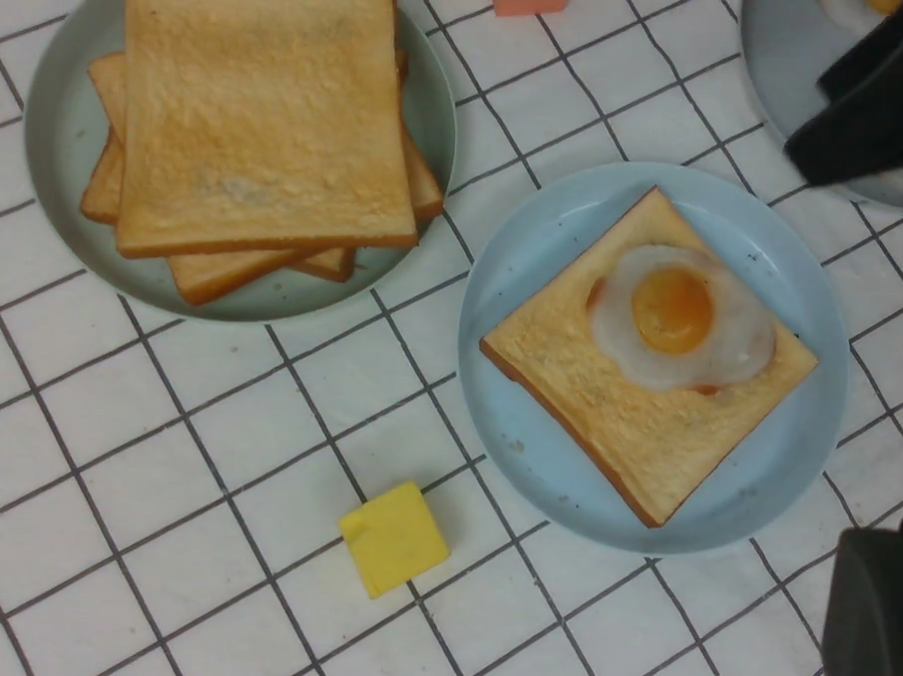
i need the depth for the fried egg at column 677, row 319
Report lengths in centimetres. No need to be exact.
approx. 42 centimetres
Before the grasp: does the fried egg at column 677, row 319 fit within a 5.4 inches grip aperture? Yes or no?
yes
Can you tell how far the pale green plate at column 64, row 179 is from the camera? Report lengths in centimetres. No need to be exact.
approx. 41 centimetres
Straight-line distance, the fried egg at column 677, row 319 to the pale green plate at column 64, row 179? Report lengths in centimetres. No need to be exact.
approx. 28 centimetres
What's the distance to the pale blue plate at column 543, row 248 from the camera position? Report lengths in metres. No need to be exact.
approx. 0.44 metres
